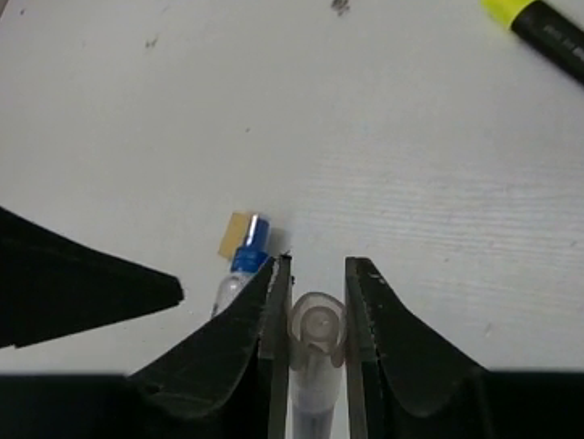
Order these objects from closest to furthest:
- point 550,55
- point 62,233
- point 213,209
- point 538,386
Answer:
point 538,386 → point 550,55 → point 213,209 → point 62,233

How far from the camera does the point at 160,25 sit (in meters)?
0.590

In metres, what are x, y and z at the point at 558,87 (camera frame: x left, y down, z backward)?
(-0.158, -0.078, -0.365)

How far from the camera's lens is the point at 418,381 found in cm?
7.7

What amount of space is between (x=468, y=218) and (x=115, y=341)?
27.5cm

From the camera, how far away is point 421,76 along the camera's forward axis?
0.418 m

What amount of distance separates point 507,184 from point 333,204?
4.48 inches

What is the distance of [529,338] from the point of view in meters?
0.329

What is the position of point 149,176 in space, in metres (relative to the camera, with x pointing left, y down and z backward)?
(0.117, -0.036, -0.525)

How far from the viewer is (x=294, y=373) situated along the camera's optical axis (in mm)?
150

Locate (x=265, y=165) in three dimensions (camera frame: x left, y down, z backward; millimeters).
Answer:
(19, -40, -464)

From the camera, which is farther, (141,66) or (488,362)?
(141,66)

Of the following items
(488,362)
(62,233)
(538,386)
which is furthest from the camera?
(62,233)

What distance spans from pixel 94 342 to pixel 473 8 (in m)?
0.367

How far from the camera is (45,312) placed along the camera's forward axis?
0.233 metres

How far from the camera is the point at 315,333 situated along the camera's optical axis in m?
0.140

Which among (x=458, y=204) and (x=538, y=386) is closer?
(x=538, y=386)

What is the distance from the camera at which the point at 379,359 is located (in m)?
0.087

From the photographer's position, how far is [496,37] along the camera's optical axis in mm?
398

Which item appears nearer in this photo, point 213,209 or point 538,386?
point 538,386

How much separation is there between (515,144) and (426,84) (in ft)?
0.255

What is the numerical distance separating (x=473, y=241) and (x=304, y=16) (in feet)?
0.779

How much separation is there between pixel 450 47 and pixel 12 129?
46.5cm
